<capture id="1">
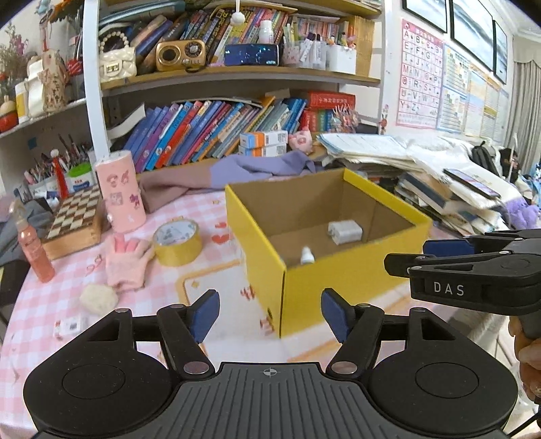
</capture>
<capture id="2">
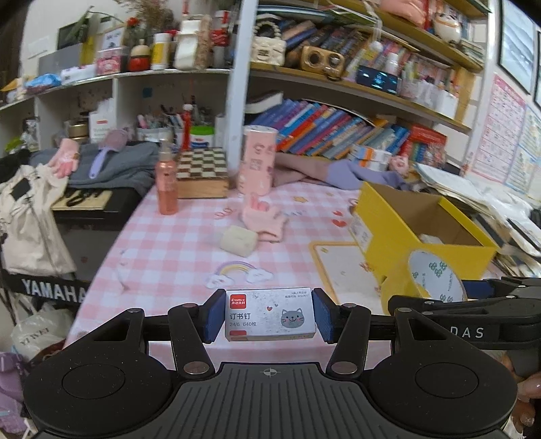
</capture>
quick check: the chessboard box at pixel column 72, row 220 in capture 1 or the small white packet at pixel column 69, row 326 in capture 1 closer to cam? The small white packet.
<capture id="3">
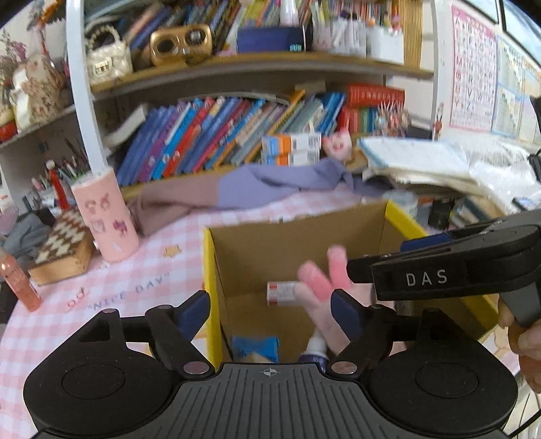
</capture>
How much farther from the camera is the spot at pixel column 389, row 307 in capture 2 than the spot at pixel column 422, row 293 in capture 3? 7.4cm.
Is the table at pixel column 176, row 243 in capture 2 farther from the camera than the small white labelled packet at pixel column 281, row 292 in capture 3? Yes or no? Yes.
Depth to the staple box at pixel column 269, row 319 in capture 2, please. 13.6cm.
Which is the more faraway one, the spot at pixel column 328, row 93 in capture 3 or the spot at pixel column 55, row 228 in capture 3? The spot at pixel column 328, row 93 in capture 3.
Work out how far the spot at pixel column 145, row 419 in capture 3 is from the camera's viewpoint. 3.8cm.
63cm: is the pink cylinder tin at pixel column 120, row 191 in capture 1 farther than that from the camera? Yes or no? No.
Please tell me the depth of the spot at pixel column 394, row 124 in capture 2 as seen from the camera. 87.4cm.
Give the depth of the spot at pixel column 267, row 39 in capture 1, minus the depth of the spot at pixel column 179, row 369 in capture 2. 53.2cm.
